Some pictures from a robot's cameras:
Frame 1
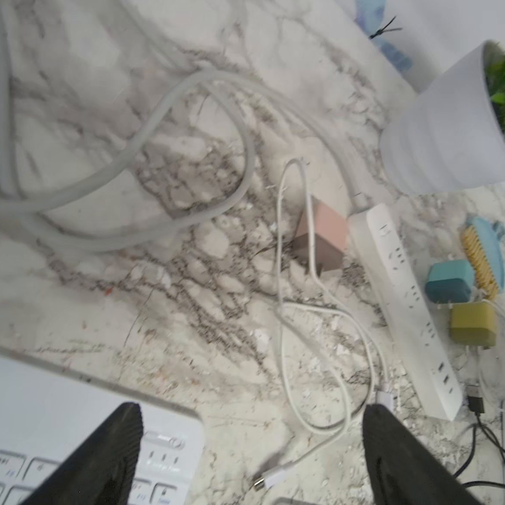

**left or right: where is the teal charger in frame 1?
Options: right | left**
right

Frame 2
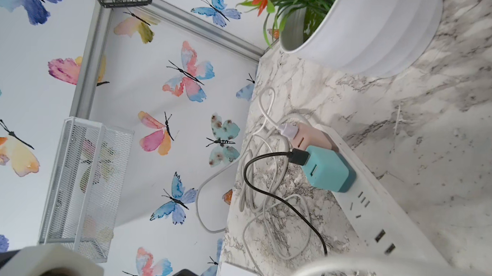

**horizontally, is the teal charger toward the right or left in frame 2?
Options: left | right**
right

